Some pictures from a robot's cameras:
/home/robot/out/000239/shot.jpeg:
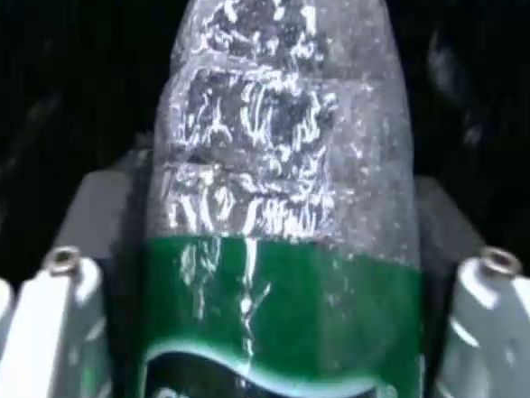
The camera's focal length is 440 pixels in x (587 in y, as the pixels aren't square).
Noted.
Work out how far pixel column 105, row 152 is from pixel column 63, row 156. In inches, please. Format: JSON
{"answer_in": 0.8}
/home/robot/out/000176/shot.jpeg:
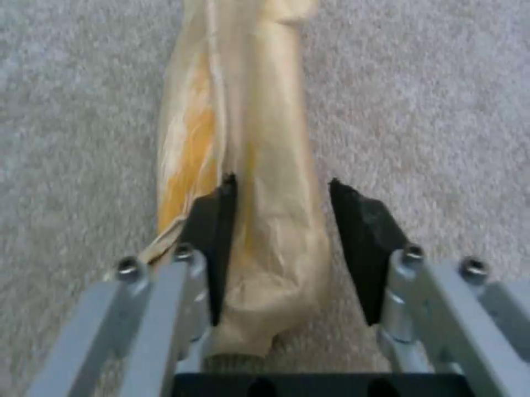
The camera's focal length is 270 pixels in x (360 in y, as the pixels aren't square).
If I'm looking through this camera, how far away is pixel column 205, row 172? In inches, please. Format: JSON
{"answer_in": 5.2}
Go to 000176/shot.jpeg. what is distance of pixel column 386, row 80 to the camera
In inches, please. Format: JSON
{"answer_in": 7.5}
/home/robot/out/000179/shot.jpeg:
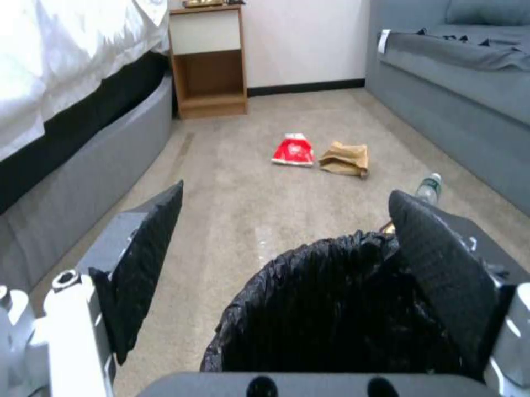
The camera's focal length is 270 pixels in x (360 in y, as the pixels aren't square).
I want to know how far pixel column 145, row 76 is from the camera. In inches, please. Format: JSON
{"answer_in": 47.4}
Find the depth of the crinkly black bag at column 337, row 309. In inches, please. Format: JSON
{"answer_in": 11.1}
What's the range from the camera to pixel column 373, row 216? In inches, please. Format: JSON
{"answer_in": 31.2}
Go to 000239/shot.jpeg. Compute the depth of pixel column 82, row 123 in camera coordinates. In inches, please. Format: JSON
{"answer_in": 7.5}
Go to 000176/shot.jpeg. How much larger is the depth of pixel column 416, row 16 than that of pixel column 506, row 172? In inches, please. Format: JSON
{"answer_in": 1.6}
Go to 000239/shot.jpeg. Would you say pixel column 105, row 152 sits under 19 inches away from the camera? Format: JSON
{"answer": true}
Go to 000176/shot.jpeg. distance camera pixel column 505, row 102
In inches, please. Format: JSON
{"answer_in": 8.2}
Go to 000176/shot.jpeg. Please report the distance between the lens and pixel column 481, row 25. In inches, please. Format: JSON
{"answer_in": 9.4}
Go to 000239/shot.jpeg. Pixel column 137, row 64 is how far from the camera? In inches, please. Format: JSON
{"answer_in": 7.8}
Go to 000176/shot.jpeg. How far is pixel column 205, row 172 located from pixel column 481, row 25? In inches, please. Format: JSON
{"answer_in": 10.6}
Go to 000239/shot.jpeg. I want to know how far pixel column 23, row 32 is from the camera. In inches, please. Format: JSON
{"answer_in": 6.4}
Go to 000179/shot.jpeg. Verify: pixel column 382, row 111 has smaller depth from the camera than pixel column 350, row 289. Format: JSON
{"answer": false}
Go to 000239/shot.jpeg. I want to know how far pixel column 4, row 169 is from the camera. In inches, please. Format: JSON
{"answer_in": 6.6}
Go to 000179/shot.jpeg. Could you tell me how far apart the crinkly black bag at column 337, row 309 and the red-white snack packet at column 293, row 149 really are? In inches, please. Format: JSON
{"answer_in": 32.0}
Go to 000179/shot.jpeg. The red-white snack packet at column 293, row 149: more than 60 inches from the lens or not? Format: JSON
{"answer": false}
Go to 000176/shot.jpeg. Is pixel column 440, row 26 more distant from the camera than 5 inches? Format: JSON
{"answer": true}
